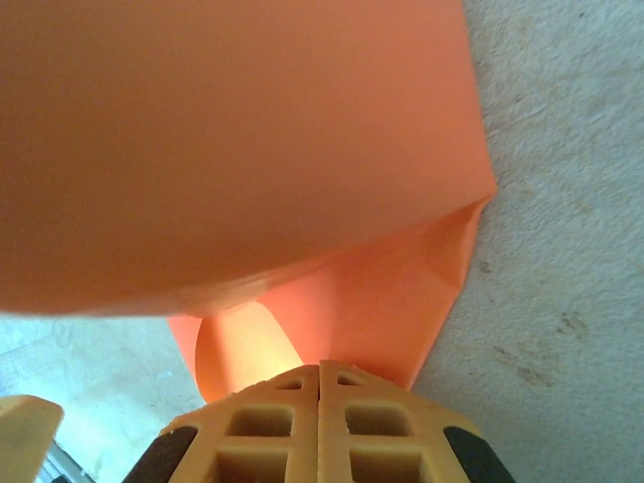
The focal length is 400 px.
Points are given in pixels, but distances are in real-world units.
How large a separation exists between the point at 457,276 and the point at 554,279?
16mm

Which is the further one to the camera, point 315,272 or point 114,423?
point 114,423

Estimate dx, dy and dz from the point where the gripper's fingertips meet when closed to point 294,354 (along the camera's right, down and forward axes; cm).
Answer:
(-0.8, -0.1, 1.8)

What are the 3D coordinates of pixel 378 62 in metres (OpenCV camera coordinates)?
(0.010, -0.031, 0.069)

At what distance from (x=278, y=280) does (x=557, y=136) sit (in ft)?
0.21

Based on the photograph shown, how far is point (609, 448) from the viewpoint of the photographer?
6.7cm

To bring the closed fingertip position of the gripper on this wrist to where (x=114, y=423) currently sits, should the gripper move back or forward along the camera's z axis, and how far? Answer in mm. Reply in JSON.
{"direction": "forward", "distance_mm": 153}

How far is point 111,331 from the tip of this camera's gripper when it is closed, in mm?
159

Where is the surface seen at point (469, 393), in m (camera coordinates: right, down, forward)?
(0.031, 0.032, 0.081)

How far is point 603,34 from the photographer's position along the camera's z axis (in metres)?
0.05

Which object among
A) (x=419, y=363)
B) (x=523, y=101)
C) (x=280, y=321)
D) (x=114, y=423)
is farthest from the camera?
(x=114, y=423)

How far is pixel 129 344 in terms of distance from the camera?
7.72 inches

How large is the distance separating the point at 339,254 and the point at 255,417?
0.04 metres

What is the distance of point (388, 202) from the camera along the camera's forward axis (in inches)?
2.96

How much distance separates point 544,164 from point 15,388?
60.1cm

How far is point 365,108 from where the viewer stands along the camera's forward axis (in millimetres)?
71

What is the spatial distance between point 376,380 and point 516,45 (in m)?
0.07

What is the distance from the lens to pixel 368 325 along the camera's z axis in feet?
0.30

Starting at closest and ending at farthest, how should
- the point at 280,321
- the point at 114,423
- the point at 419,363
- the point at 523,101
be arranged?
1. the point at 523,101
2. the point at 419,363
3. the point at 280,321
4. the point at 114,423

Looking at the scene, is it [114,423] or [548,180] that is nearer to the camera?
[548,180]

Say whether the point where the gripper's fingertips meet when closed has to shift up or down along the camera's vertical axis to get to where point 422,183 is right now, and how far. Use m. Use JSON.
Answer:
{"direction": "up", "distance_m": 0.044}

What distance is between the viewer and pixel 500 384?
0.08 meters

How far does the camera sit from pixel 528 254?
0.07 meters

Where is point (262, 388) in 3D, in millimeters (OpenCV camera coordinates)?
(-11, 30, 78)

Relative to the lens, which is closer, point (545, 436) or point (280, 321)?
point (545, 436)

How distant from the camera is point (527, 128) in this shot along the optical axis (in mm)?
63

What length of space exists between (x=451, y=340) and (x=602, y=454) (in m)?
0.03
